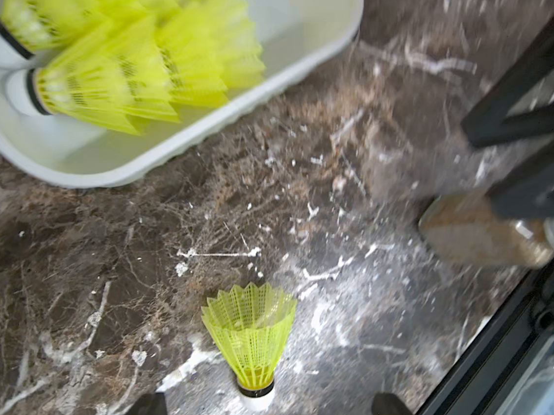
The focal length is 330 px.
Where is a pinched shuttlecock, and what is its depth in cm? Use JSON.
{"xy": [257, 335], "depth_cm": 21.4}
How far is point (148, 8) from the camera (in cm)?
21.3
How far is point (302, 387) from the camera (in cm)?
26.1
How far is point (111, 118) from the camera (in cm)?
20.7
